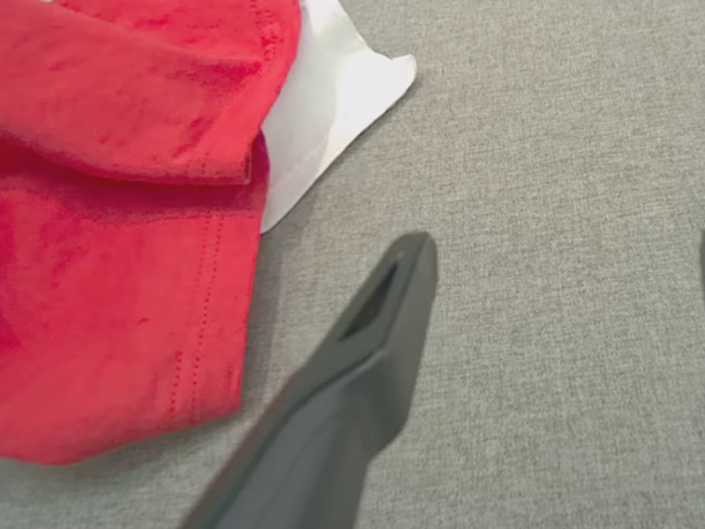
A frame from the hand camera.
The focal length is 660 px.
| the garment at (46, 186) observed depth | 0.260 metres |
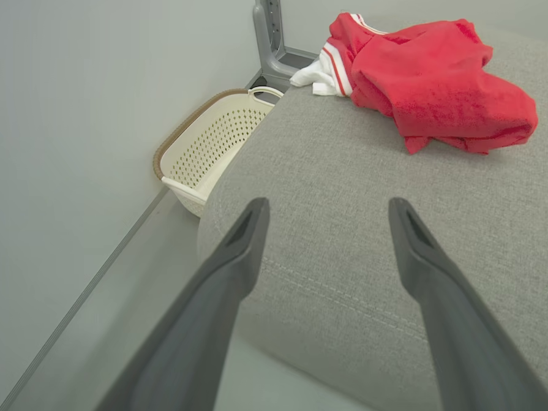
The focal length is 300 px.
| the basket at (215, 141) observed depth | 0.714 metres |
